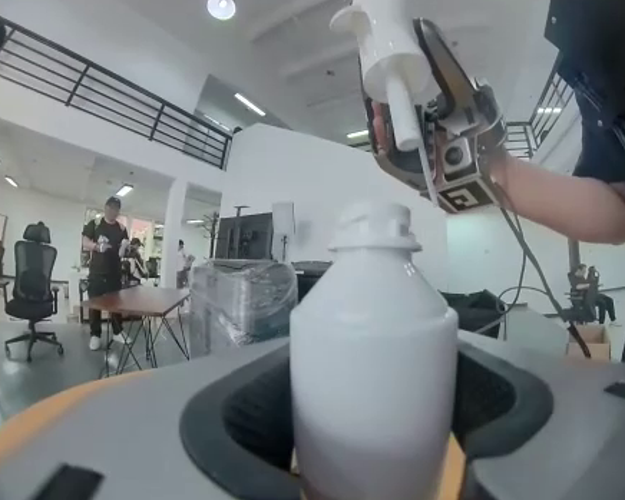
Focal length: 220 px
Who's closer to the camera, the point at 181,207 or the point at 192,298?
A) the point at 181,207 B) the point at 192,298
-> B
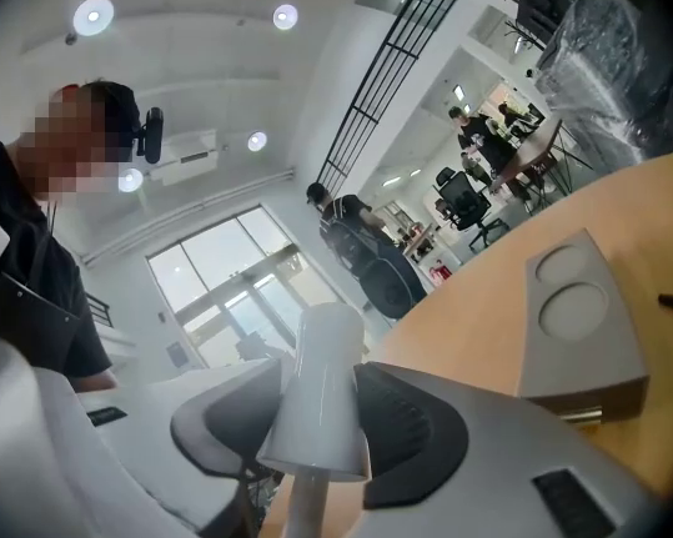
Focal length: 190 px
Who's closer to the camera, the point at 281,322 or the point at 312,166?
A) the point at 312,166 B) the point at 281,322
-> B
